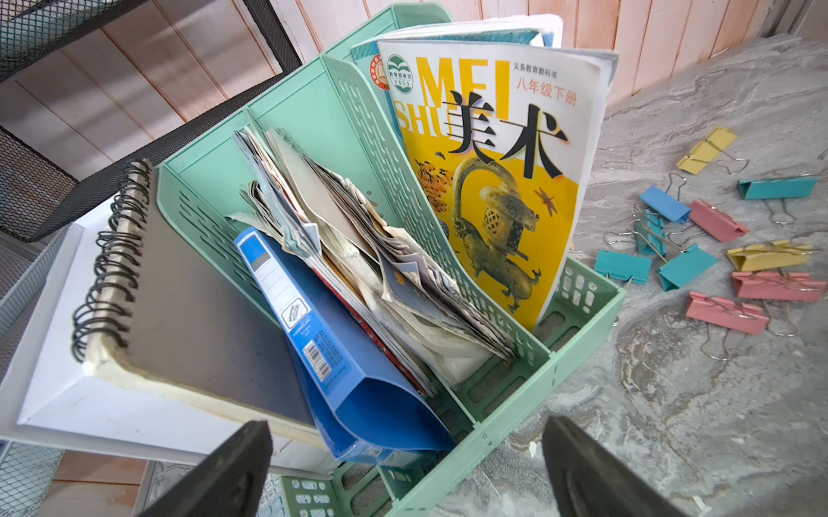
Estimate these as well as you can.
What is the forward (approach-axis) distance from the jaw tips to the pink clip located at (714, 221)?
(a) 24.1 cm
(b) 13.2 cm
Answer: (a) 24.1 cm
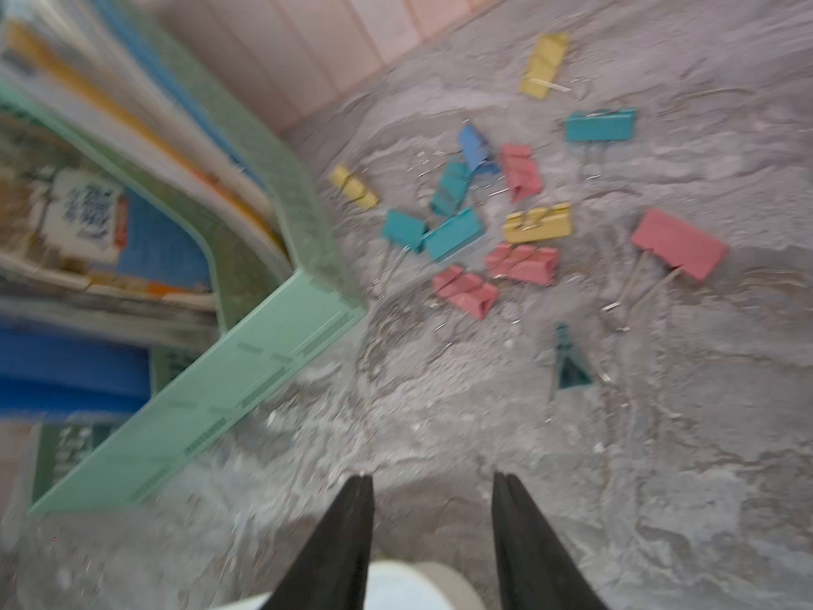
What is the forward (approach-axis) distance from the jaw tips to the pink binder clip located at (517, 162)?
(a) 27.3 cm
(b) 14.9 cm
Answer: (a) 27.3 cm
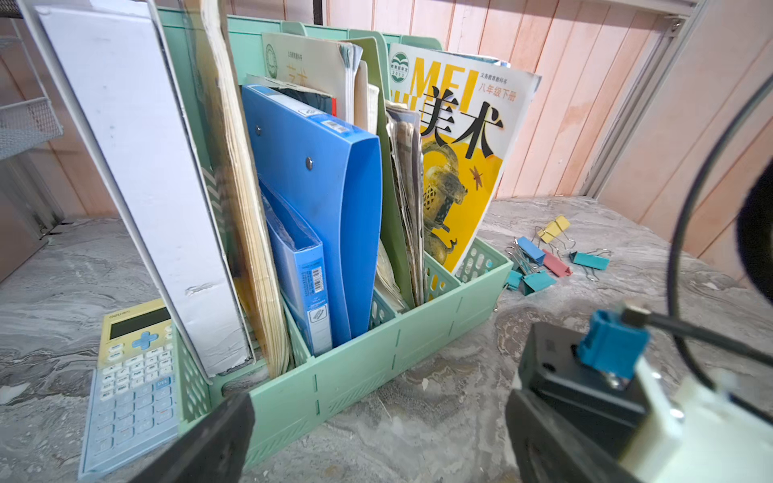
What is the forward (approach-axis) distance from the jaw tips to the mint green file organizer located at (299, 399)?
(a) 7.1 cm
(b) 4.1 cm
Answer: (a) 7.1 cm
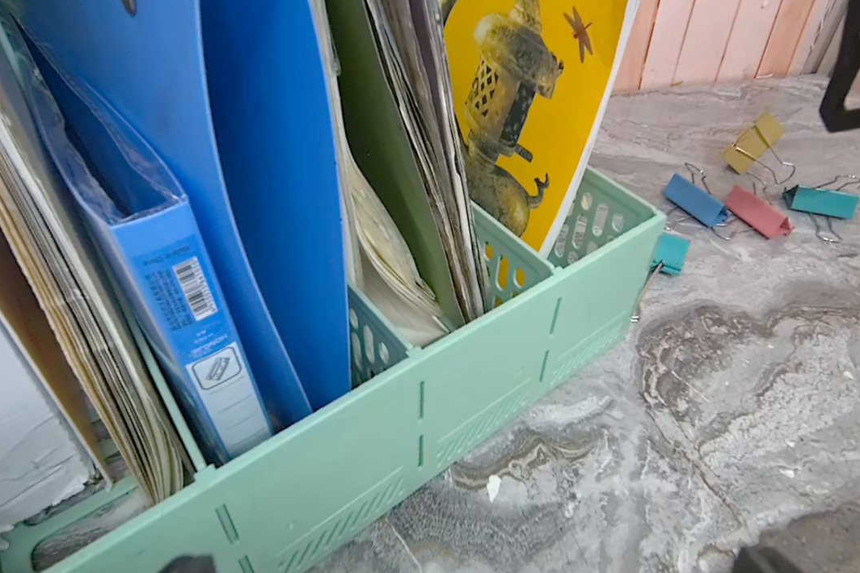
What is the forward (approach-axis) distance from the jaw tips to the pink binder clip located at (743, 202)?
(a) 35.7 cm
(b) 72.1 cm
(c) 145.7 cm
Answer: (a) 35.7 cm
